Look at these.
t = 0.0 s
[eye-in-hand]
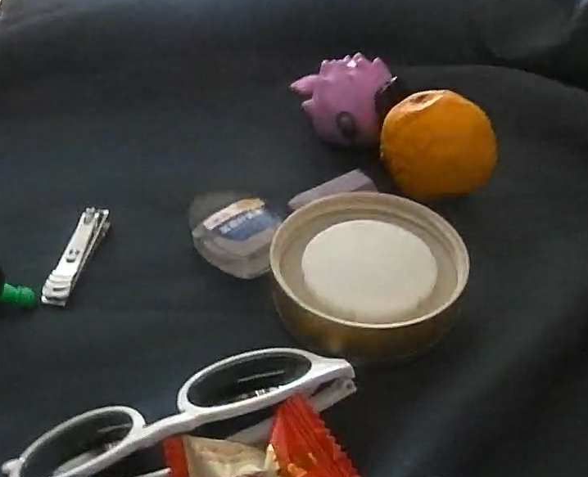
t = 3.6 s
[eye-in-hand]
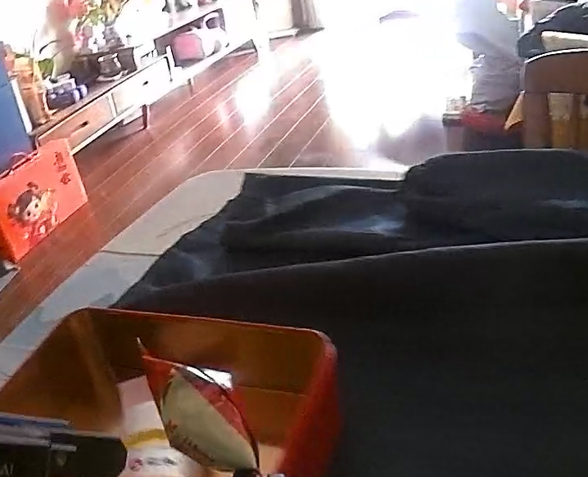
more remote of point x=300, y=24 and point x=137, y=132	Point x=300, y=24.
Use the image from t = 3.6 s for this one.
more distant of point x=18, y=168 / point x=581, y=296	Point x=18, y=168.
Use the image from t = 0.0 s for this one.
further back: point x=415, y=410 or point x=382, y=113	Point x=382, y=113.
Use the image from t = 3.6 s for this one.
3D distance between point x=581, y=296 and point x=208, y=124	3.001 m.
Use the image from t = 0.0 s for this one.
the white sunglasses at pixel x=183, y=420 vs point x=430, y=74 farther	Point x=430, y=74.
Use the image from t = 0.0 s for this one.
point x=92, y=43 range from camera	0.386 m.
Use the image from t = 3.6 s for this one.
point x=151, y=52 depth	3.338 m.
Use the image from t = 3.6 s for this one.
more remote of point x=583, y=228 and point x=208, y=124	Point x=208, y=124.
